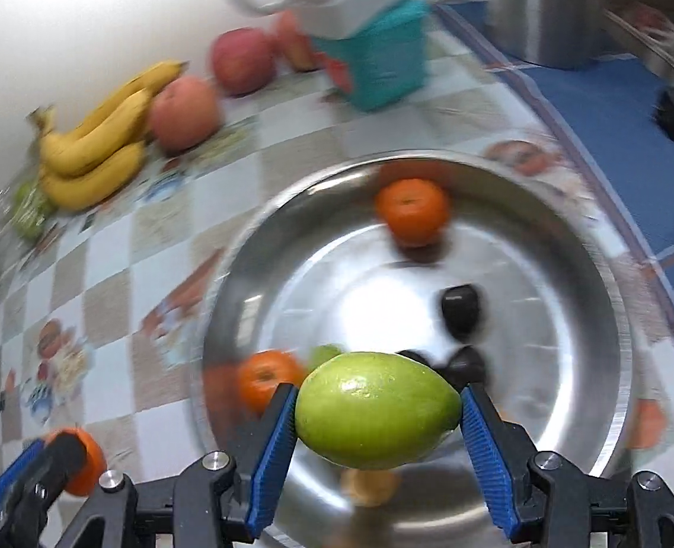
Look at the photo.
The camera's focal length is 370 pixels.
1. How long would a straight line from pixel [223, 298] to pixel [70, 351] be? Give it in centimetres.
20
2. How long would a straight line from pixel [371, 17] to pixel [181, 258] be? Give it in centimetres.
22
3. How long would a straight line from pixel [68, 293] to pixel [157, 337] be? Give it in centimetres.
15
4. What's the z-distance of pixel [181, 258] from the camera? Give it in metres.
0.26
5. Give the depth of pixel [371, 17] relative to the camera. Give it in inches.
8
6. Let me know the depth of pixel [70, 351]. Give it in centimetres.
26
